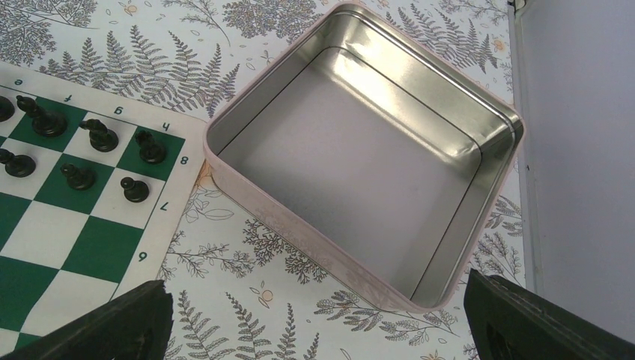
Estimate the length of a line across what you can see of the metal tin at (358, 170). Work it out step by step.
Actual span ≈ 19.0 cm
Edge pixels: (300, 250), (439, 59)
Span in pixels = √((439 − 300)² + (250 − 59)²) = 236 px
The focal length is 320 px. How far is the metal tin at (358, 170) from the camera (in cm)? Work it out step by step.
Depth = focal length × actual span ÷ span in pixels = 320 × 19.0 ÷ 236 = 25.8 cm
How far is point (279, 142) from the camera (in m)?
0.27
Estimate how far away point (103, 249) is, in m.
0.21
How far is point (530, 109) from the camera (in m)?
0.36
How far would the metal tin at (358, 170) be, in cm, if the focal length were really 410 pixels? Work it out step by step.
Depth = focal length × actual span ÷ span in pixels = 410 × 19.0 ÷ 236 = 33.0 cm
